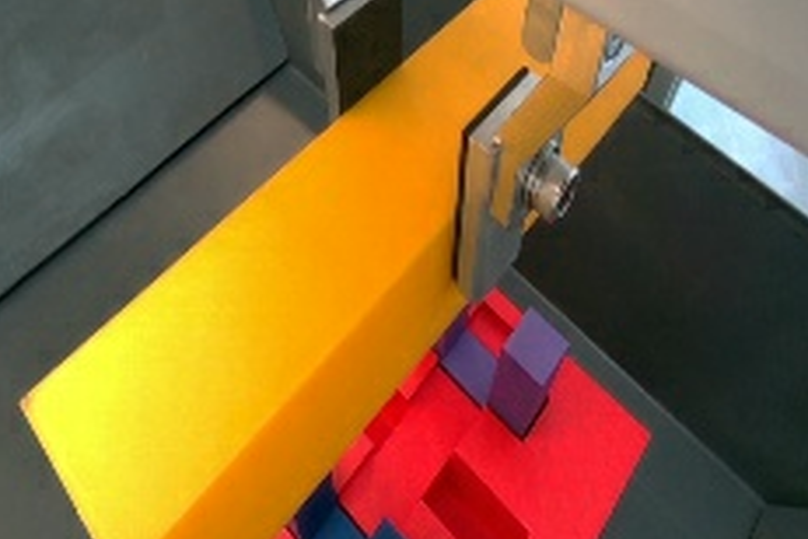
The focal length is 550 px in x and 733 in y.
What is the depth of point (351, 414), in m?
0.126
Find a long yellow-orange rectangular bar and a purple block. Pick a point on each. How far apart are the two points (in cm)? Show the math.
Long yellow-orange rectangular bar: pixel (197, 421), depth: about 9.7 cm
Purple block: pixel (533, 351), depth: about 33.1 cm
Gap in the image plane: about 12.0 cm
Depth gap = 33.1 - 9.7 = 23.4 cm
Total distance = sqrt(gap in the image plane^2 + depth gap^2) = sqrt(12.0^2 + 23.4^2) = 26.3 cm
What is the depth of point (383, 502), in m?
0.357
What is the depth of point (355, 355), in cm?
11.4
